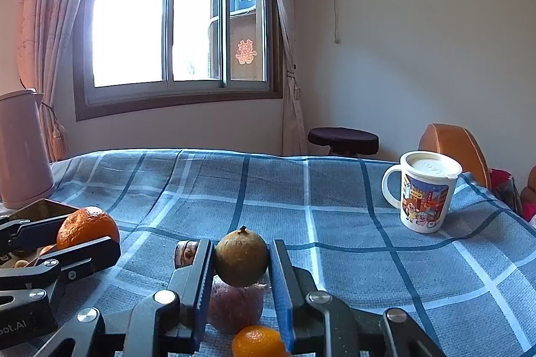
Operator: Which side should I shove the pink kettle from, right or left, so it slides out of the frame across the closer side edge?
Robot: Right.
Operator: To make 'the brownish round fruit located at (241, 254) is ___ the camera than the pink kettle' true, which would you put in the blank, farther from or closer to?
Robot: Closer to.
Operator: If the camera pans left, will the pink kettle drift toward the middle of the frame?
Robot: Yes.
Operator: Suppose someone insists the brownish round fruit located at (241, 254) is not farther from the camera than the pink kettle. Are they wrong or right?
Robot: Right.
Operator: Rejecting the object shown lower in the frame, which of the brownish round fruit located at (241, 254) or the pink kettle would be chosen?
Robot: The pink kettle.
